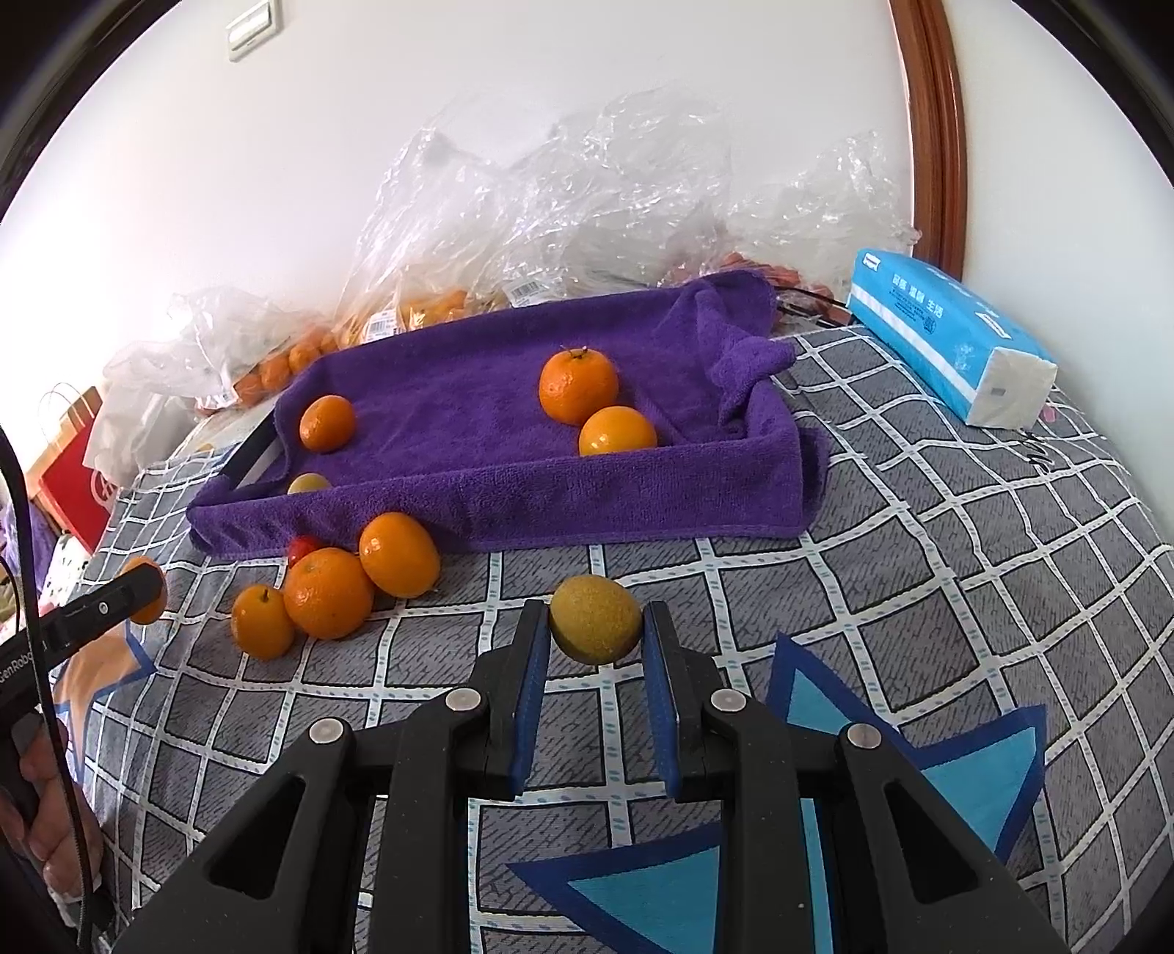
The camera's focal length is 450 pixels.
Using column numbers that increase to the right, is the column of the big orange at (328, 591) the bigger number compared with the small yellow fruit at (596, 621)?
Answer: No.
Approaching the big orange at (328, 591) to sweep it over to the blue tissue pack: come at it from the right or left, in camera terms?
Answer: Left.
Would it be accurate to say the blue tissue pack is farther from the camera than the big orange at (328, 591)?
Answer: Yes.
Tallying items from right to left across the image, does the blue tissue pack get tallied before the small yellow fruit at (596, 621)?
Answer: Yes.
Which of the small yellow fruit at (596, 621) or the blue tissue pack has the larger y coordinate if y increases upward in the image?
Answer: The blue tissue pack.
